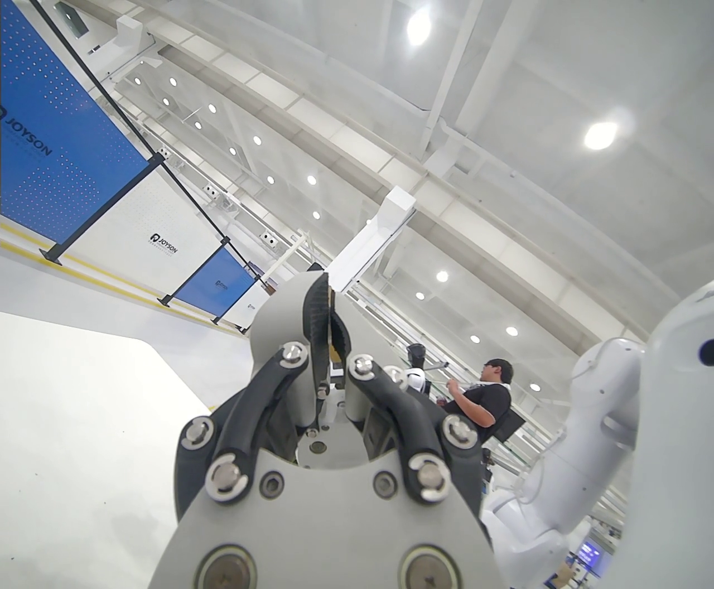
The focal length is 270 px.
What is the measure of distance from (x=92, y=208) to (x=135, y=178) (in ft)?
1.292

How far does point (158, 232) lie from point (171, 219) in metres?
0.178

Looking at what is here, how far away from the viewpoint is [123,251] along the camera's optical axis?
2.408 metres

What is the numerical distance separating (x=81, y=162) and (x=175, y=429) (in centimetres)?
220.7

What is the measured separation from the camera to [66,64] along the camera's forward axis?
127.9cm

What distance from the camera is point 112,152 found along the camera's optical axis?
1792 mm

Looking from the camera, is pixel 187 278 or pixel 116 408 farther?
pixel 187 278

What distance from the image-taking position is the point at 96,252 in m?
2.198

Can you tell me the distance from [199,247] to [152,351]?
293.1cm

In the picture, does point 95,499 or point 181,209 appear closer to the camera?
point 95,499

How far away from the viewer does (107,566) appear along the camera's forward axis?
207 mm

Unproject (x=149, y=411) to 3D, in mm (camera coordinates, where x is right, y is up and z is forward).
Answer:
(-322, -195, 442)

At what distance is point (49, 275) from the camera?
5.499 ft

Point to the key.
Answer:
(333, 347)

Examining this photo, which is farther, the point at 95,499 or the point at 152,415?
the point at 152,415

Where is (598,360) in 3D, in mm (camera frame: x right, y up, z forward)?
(405, -97, 390)

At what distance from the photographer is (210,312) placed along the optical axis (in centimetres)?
424.2

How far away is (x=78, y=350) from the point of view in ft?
1.362
